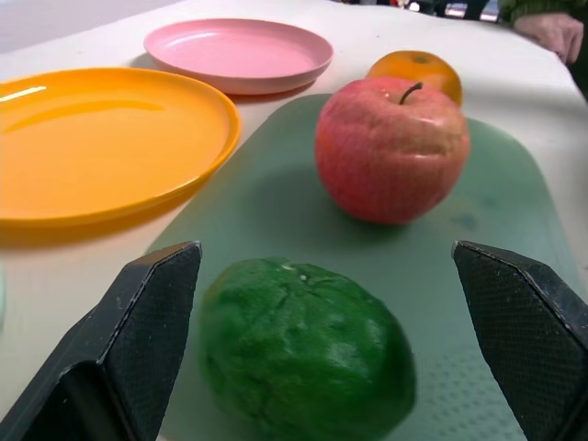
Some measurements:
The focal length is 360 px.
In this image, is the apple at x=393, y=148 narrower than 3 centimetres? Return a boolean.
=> False
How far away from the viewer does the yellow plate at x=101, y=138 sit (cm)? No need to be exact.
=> 27 centimetres
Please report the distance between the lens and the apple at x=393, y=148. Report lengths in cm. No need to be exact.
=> 16 centimetres
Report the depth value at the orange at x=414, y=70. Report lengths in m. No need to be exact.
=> 0.26 metres
